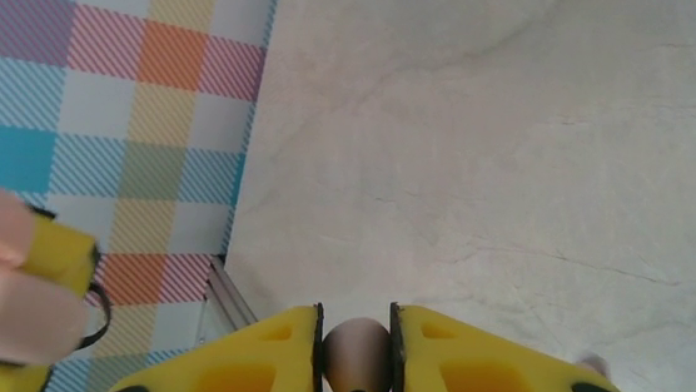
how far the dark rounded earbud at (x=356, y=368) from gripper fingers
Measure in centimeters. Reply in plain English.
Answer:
Measured from the fingertips, the dark rounded earbud at (x=356, y=368) is 1.0 cm away.
